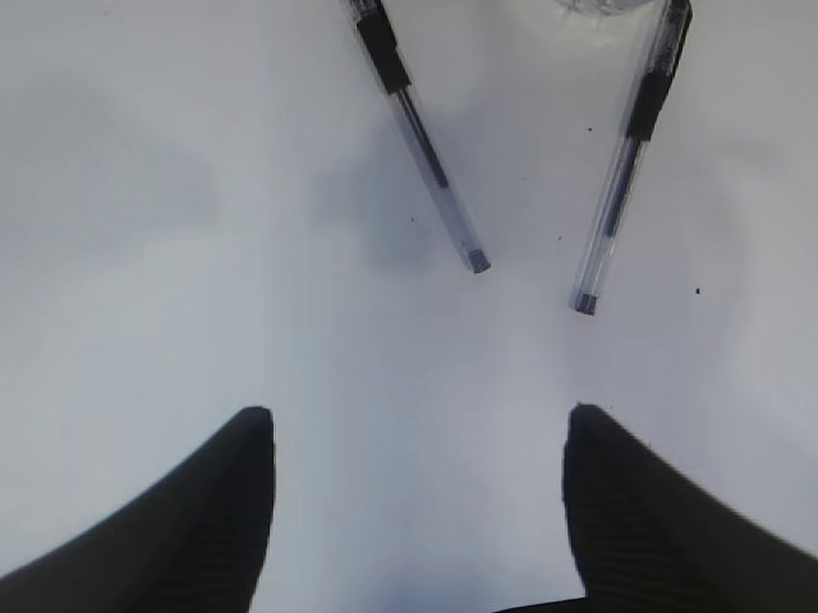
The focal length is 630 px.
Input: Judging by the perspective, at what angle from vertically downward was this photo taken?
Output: 15 degrees
